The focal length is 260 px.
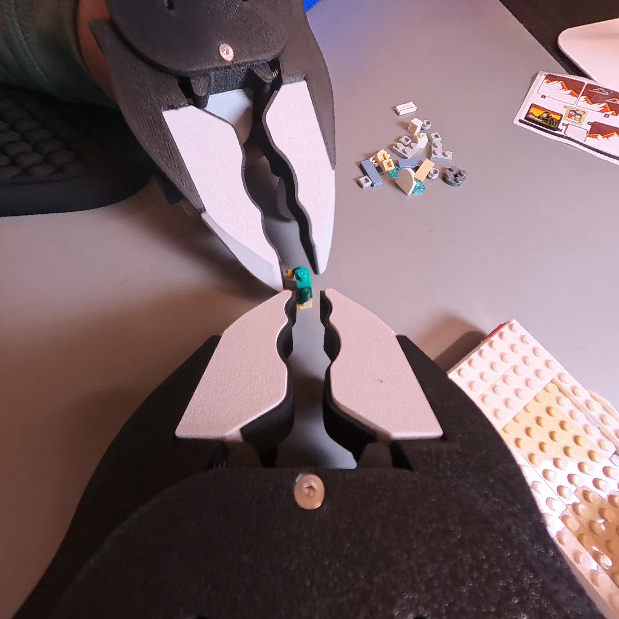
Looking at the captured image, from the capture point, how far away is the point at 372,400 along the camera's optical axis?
0.072m

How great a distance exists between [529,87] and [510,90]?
1.9 cm

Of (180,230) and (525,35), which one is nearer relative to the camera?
(180,230)

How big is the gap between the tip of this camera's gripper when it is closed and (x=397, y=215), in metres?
0.101

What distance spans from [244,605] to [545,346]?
0.198 metres

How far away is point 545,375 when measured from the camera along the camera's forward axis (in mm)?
130

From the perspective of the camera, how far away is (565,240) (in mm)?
185

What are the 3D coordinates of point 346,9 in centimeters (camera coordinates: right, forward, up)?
(3.9, 27.5, 31.7)

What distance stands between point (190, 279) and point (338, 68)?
0.798ft

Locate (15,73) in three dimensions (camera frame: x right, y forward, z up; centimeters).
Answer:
(-20.3, 17.9, 16.3)

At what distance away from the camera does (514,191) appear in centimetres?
19.9

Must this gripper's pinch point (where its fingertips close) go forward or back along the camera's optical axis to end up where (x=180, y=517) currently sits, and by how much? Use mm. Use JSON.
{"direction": "back", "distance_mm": 98}

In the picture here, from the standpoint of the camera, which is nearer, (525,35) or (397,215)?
(397,215)

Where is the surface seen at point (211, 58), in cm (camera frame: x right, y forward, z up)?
(-4.0, 10.6, 10.3)

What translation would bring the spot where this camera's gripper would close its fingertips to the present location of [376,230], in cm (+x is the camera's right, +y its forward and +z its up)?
(4.9, 4.2, 4.8)

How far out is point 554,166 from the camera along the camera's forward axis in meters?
0.207

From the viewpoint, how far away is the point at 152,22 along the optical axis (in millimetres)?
97

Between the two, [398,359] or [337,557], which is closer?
[337,557]

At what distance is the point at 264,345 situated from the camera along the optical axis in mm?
91

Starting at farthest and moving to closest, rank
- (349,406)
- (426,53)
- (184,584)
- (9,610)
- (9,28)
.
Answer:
1. (426,53)
2. (9,28)
3. (9,610)
4. (349,406)
5. (184,584)

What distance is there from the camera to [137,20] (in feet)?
0.315

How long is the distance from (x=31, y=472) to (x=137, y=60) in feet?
0.654

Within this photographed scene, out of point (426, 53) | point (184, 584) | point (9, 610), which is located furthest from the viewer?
point (426, 53)

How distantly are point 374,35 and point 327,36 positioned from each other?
4.8cm

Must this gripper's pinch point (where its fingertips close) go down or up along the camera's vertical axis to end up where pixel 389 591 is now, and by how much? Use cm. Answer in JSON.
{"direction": "down", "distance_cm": 5.0}

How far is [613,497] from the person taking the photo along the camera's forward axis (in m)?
0.116
